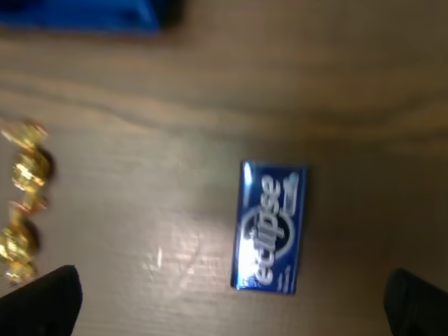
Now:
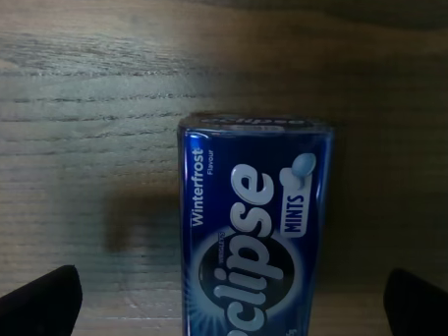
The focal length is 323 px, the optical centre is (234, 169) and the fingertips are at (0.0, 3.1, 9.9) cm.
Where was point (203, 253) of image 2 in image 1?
[247, 219]
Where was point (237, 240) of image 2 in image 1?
[263, 213]
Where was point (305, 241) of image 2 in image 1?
[294, 217]
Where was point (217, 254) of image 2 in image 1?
[253, 220]
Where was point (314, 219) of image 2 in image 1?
[298, 207]
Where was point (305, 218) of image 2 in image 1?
[294, 206]
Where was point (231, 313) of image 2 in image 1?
[258, 253]
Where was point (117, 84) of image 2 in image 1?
[211, 144]
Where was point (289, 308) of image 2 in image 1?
[287, 252]
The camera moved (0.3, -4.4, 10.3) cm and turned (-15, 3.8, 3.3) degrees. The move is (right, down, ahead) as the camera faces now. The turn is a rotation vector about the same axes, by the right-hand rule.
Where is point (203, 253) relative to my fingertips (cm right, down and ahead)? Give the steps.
Match in image 1: (247, 219)
Lens distortion: small
Corrected for the turn = (247, 219) rotated by (15, -3.8, -3.3) degrees = (226, 134)
Shift in y = 134 − 253 = -119 px
Pixels from centre = 134 − 169 = -35 px
Depth = (focal length × move down − pixels from centre × move ahead) ÷ shift = (323 × (-4.4) − (-35) × 10.3) ÷ (-119) = (-1421.2 − (-360.5)) ÷ (-119) = -1060.7 ÷ (-119) = 8.9 cm
Right of the camera = (x − centre x) × depth ÷ focal length = (203 − 234) × 8.9 ÷ 323 = -0.9 cm
Down from the camera = (y − centre y) × depth ÷ focal length = (253 − 169) × 8.9 ÷ 323 = 2.3 cm
From the fingertips = (right, down, depth) − fingertips = (-0.9, 2.3, 8.9) − (0.0, 3.1, 9.9) = (-0.9, -0.8, -1.0) cm
Would closing now pinch that exact spot? maybe
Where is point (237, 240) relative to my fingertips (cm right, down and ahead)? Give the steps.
Match in image 1: (263, 213)
Lens distortion: small
Corrected for the turn = (263, 213) rotated by (15, -3.8, -3.3) degrees = (241, 127)
Shift in y = 127 − 240 = -113 px
Pixels from centre = 127 − 169 = -42 px
Depth = (focal length × move down − pixels from centre × move ahead) ÷ shift = (323 × (-4.4) − (-42) × 10.3) ÷ (-113) = (-1421.2 − (-432.6)) ÷ (-113) = -988.6 ÷ (-113) = 8.7 cm
Right of the camera = (x − centre x) × depth ÷ focal length = (237 − 234) × 8.7 ÷ 323 = 0.1 cm
Down from the camera = (y − centre y) × depth ÷ focal length = (240 − 169) × 8.7 ÷ 323 = 1.9 cm
From the fingertips = (right, down, depth) − fingertips = (0.1, 1.9, 8.7) − (0.0, 3.1, 9.9) = (0.1, -1.2, -1.2) cm
Would closing now pinch that exact spot? maybe
